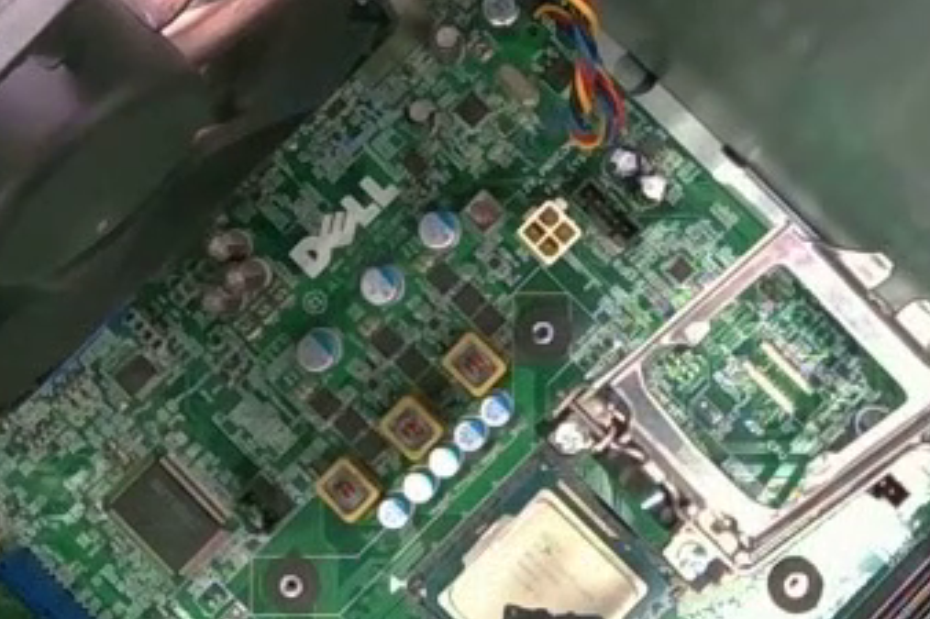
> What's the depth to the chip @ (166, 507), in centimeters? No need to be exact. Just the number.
23
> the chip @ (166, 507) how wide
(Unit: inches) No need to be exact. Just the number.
1
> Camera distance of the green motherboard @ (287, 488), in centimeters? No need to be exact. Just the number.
23
